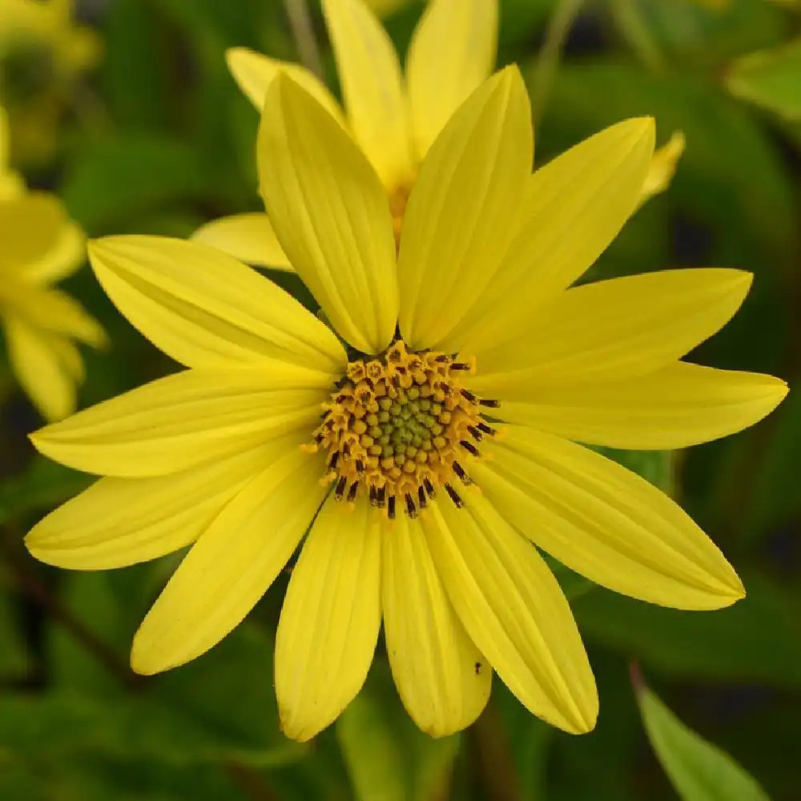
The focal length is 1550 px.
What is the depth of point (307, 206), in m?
0.128
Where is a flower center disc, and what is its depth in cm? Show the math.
Position in the image: (400, 428)
Endpoints: (335, 489), (471, 369)
Size in the image = √((471 − 335)² + (489 − 369)²) = 181 px
Actual size ≈ 1.7 cm
Distance = focal length × actual size ÷ size in the image = 1550 × 1.7 ÷ 181 = 14.6 cm
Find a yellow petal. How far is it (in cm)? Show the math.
Position in the image: (185, 419)
Endpoints: (43, 452), (329, 383)
Size in the image = √((329 − 43)² + (452 − 383)²) = 294 px
Actual size ≈ 2.5 cm
Distance = focal length × actual size ÷ size in the image = 1550 × 2.5 ÷ 294 = 13.2 cm
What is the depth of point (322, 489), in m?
0.145
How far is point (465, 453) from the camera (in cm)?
14.8
